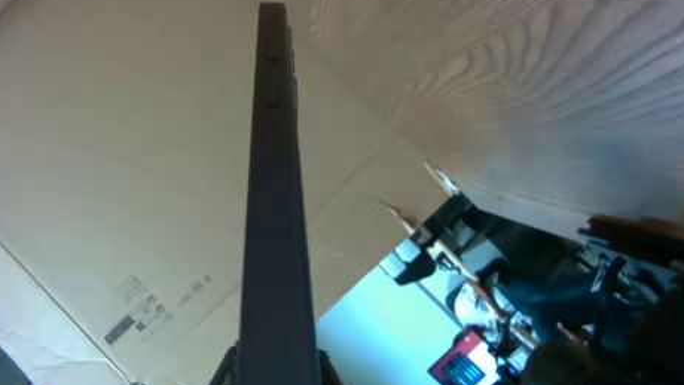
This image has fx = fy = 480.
Say the depth of the spot at pixel x=313, y=106. 85.1 cm
Tell me whether the spot at pixel x=400, y=211 is closer to the camera than the spot at pixel x=418, y=118. No
Work out how far the spot at pixel x=378, y=373 is from the camera's viewpoint. 361.5 cm
Which one's nearer, the spot at pixel x=315, y=100 or the spot at pixel x=678, y=196? The spot at pixel x=678, y=196
How far off is the spot at pixel x=189, y=60 from whoever took this picture? 80.4 cm
